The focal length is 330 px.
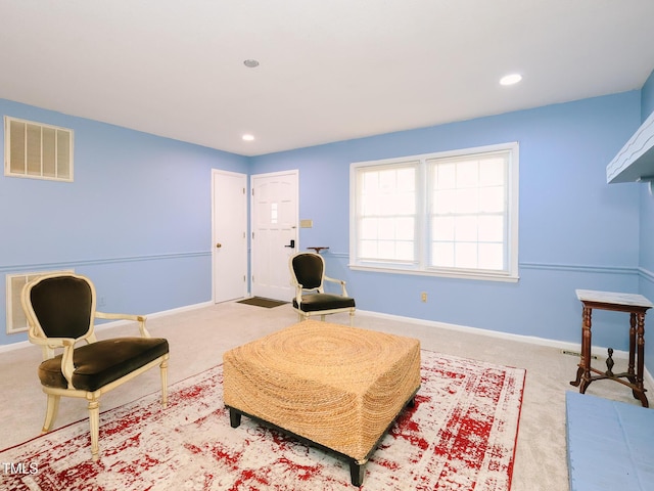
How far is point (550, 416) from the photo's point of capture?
2.13 meters

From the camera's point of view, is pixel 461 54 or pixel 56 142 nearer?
pixel 461 54

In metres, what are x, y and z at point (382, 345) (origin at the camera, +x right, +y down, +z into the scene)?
(0.37, 0.67, 2.20)

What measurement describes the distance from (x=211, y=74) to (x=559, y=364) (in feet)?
13.0

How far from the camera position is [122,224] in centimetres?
423

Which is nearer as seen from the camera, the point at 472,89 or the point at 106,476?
the point at 106,476

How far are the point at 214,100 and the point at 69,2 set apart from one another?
1471 mm

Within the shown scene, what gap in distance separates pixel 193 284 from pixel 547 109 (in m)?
5.07

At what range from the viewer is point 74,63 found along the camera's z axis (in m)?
2.56

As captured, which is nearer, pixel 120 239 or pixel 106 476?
pixel 106 476

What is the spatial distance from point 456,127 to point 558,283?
2.08 metres

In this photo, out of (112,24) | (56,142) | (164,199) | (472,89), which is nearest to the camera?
(112,24)

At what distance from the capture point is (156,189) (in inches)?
180

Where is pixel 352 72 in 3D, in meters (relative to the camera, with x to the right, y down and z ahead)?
(0.21, -1.44, 2.72)

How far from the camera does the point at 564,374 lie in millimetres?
2756

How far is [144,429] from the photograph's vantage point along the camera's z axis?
2.01 metres

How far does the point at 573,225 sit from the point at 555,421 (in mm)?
2095

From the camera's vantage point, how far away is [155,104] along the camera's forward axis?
3.42 m

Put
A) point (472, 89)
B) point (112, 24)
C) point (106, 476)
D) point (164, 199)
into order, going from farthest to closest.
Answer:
point (164, 199) > point (472, 89) > point (112, 24) > point (106, 476)

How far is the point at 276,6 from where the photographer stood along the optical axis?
1.92 meters

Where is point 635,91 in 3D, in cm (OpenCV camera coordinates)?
(284, -142, 303)

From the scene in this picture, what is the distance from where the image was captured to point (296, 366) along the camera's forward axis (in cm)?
185

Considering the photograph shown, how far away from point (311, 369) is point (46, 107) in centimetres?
400
